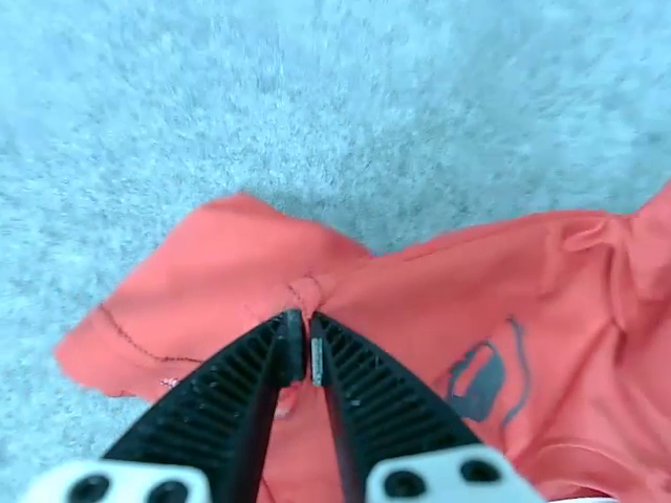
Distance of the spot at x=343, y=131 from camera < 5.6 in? Nope
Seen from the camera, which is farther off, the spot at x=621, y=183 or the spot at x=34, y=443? The spot at x=621, y=183
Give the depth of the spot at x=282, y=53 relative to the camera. 8.9 in
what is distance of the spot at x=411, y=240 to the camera 9.5 in
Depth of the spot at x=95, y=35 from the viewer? 8.4 in
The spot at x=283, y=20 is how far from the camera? 8.9 in
